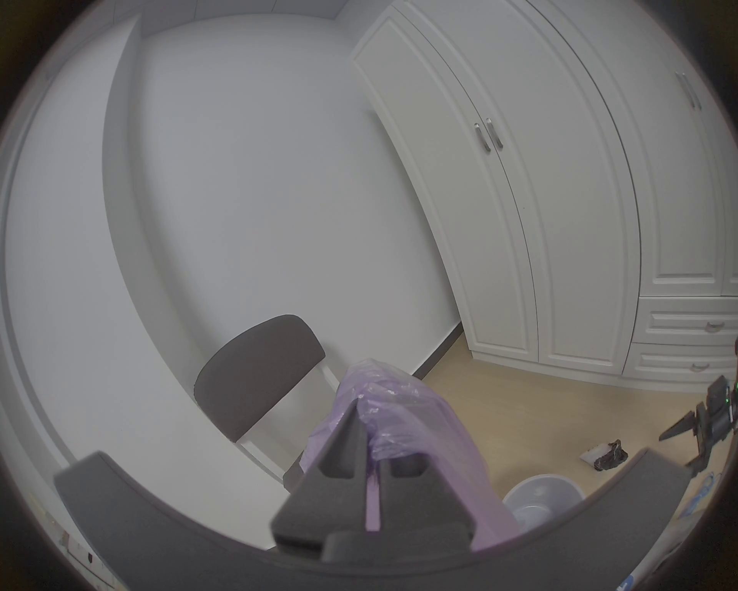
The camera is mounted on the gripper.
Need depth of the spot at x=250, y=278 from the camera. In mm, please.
That's 676 millimeters.

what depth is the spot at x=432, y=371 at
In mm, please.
Around 1173 millimeters.

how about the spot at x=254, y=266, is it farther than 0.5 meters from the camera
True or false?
true

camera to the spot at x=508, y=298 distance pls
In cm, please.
Somewhere near 74.0 centimeters.

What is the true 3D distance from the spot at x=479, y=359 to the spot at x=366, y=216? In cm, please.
About 102.8 centimeters.

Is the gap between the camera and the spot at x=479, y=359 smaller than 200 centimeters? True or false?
true

